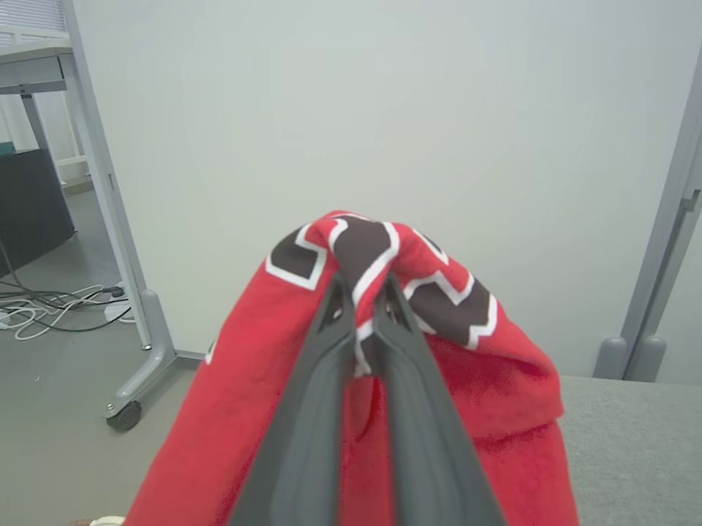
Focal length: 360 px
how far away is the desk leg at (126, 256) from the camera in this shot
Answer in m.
The desk leg at (126, 256) sits about 0.827 m away.

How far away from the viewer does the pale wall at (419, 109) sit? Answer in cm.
The depth is 53.2 cm.

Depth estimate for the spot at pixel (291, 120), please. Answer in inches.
Estimated at 23.3 in.

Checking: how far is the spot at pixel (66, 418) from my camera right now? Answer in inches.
34.2 in or so.

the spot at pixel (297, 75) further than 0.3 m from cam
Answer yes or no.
Yes

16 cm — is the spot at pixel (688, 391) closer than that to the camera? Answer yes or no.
No

